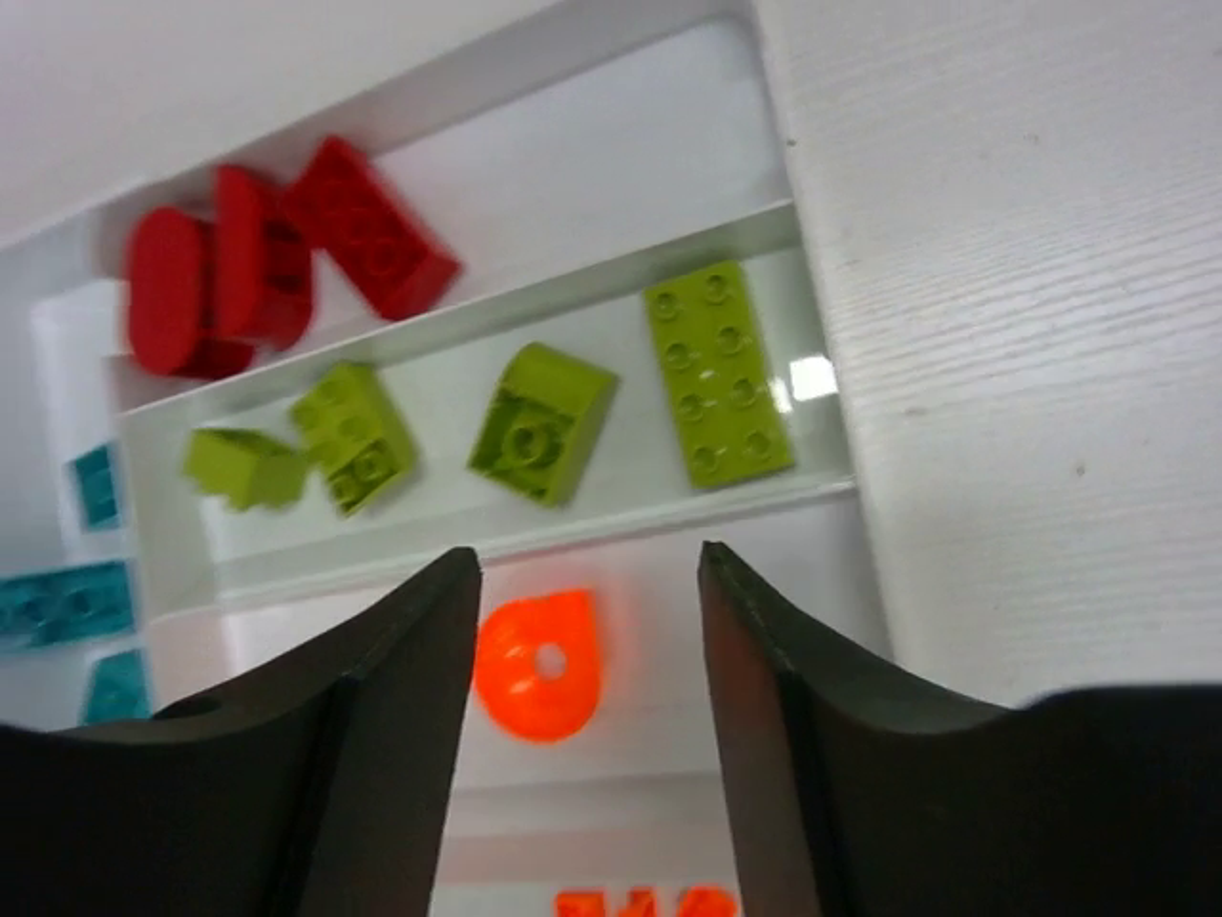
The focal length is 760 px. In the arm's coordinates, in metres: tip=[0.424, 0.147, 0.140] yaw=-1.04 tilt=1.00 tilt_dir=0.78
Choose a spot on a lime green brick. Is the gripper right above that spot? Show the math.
Lime green brick: pixel (701, 319)
Where the gripper would land: (717, 545)
Offset right in the image: about 0.004 m
Offset up in the image: about 0.068 m
Image right, in the arm's axes = (cos(yaw), sin(yaw)) = (cos(-1.04), sin(-1.04)) = (0.506, -0.862)
Image up, in the arm's axes = (-sin(yaw), cos(yaw)) = (0.862, 0.506)
Move = offset right * image right + offset up * image up = 0.004 * (0.506, -0.862) + 0.068 * (0.862, 0.506) = (0.061, 0.031) m
Goal = tip + move = (0.424, 0.147) + (0.061, 0.031) = (0.485, 0.178) m
Distance to move = sqrt(0.061^2 + 0.031^2) = 0.068 m
Lined up (within 0.02 m)? 0.068 >= 0.02, so no
